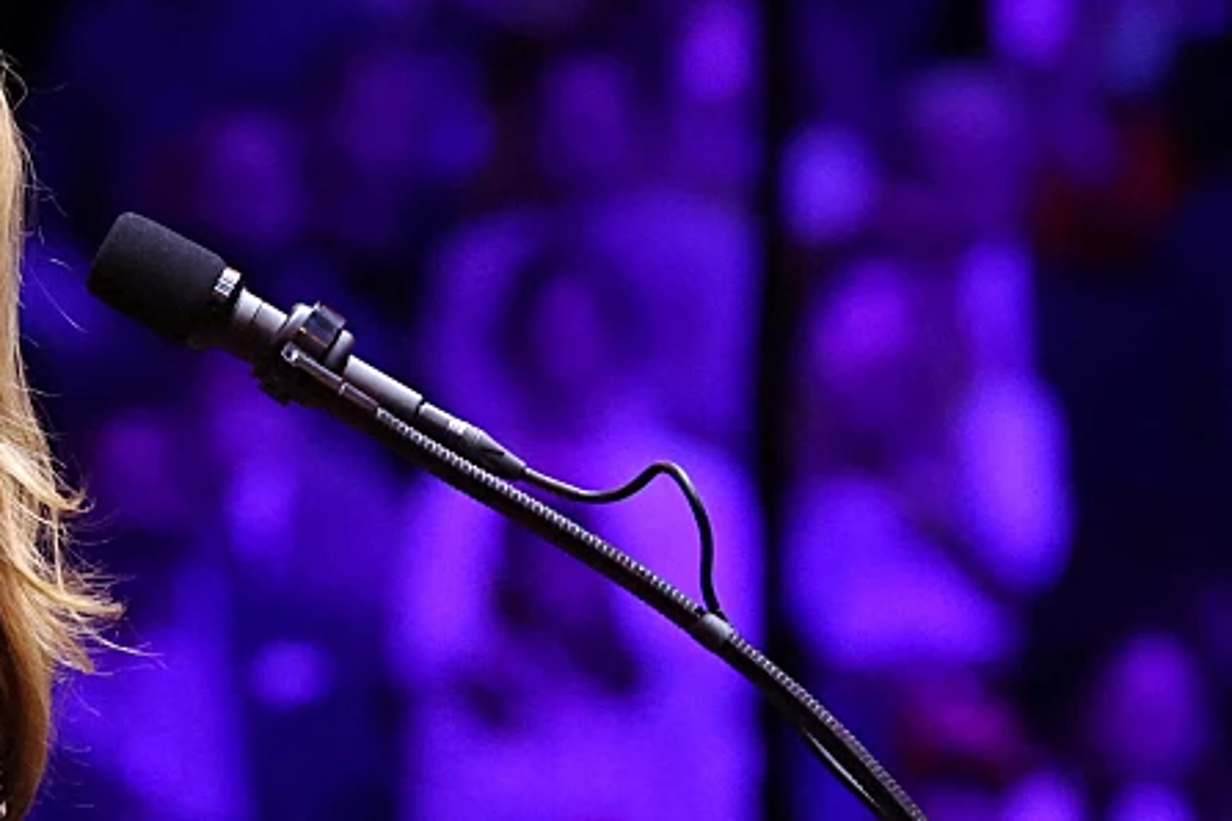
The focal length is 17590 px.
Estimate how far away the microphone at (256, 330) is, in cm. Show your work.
Edges: (98, 247), (525, 465)
Physical span parallel to the image plane ≈ 21.3 cm
Apparent span = √((525 − 98)² + (465 − 247)²) = 479 px
Distance = focal length × physical span / apparent span = 17590 × 21.3 / 479 = 782.2 cm
